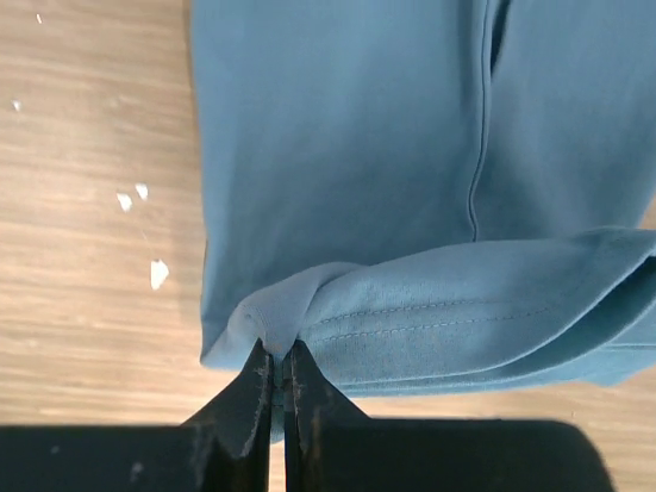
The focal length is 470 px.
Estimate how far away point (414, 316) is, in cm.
15.9
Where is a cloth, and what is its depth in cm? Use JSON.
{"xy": [432, 173], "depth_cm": 23.2}
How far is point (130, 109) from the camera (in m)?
0.207
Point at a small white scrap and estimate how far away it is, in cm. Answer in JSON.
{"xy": [161, 271], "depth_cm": 24.7}
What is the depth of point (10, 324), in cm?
25.4
